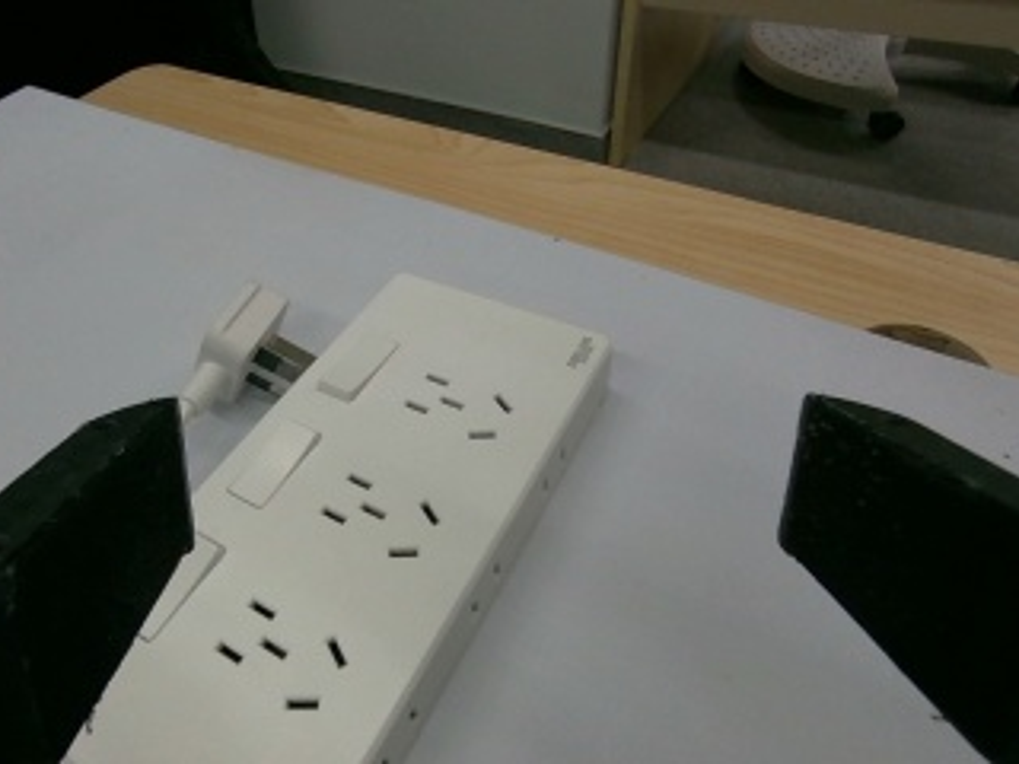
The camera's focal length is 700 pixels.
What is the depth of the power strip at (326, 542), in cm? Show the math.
Actual span ≈ 8.7 cm
Edge pixels: (211, 478), (476, 625)
Span in the image = √((476 - 211)² + (625 - 478)²) = 303 px
Depth = focal length × actual span / span in the image = 700 × 8.7 / 303 = 20.1 cm
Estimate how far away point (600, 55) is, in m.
1.313
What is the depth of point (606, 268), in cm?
29.2
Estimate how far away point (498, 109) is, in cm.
150.7
